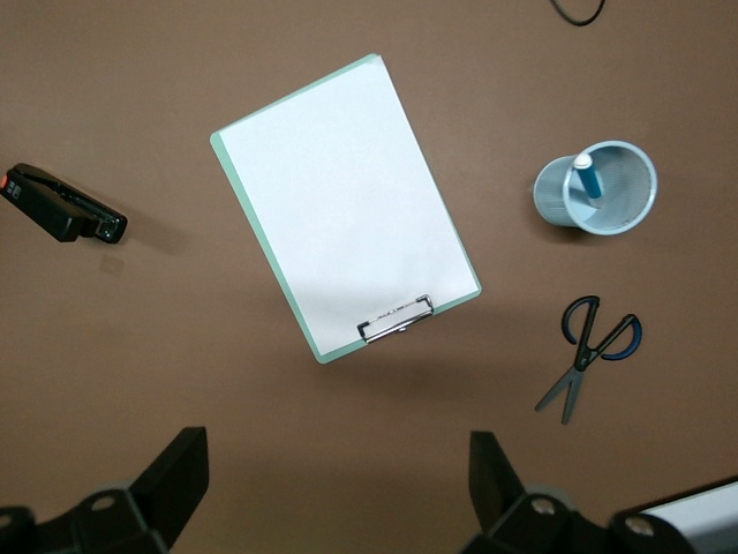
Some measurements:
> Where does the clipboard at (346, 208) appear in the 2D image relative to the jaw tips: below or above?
Above.
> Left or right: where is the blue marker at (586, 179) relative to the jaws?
Right.
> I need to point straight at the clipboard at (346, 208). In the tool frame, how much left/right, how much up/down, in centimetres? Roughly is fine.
Left: 2 cm / up: 10 cm.
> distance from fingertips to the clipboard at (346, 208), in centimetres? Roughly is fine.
Roughly 40 cm.
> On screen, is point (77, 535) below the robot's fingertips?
Yes.
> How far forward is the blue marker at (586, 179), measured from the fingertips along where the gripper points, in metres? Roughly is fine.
Roughly 0.29 m.
